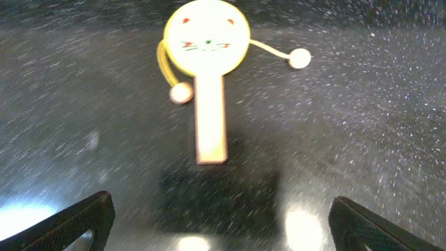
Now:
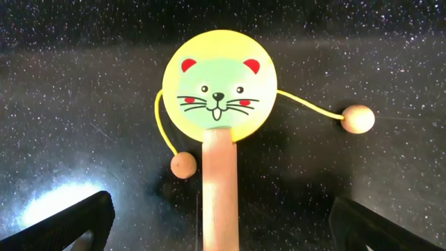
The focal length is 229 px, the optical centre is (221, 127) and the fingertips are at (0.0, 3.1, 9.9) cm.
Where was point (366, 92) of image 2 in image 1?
[305, 44]
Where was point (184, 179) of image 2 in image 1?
[180, 107]
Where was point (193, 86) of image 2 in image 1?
[190, 35]
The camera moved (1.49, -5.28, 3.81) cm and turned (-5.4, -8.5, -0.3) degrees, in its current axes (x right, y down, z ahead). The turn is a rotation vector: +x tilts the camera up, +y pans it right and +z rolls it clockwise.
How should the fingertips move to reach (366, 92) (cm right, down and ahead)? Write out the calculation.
Match in image 1: (305, 44)
Lens distortion: small
Corrected for the turn = (305, 44) rotated by (5.4, 8.5, 0.3) degrees = (351, 12)
Shift in y = 12 − 92 = -80 px
Pixels from centre = 12 − 127 = -115 px
Depth = (focal length × move down − pixels from centre × move ahead) ÷ shift = (229 × (-5.28) − (-115) × 3.81) ÷ (-80) = (-1209.12 − (-438.15)) ÷ (-80) = -770.97 ÷ (-80) = 9.6 cm
Right of the camera = (x − centre x) × depth ÷ focal length = (366 − 221) × 9.6 ÷ 229 = 6.1 cm
Down from the camera = (y − centre y) × depth ÷ focal length = (92 − 127) × 9.6 ÷ 229 = -1.5 cm
From the fingertips = (right, down, depth) − fingertips = (6.1, -1.5, 9.6) − (0.0, 3.1, 9.9) = (6.1, -4.6, -0.3) cm
Is that point where the fingertips would close? no
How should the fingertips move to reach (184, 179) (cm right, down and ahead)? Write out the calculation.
Match in image 1: (180, 107)
Lens distortion: small
Corrected for the turn = (180, 107) rotated by (5.4, 8.5, 0.3) degrees = (214, 85)
Shift in y = 85 − 179 = -94 px
Pixels from centre = 85 − 127 = -42 px
Depth = (focal length × move down − pixels from centre × move ahead) ÷ shift = (229 × (-5.28) − (-42) × 3.81) ÷ (-94) = (-1209.12 − (-160.02)) ÷ (-94) = -1049.1 ÷ (-94) = 11.2 cm
Right of the camera = (x − centre x) × depth ÷ focal length = (184 − 221) × 11.2 ÷ 229 = -1.8 cm
Down from the camera = (y − centre y) × depth ÷ focal length = (179 − 127) × 11.2 ÷ 229 = 2.5 cm
From the fingertips = (right, down, depth) − fingertips = (-1.8, 2.5, 11.2) − (0.0, 3.1, 9.9) = (-1.8, -0.6, 1.3) cm
Is that point where the fingertips would close? maybe
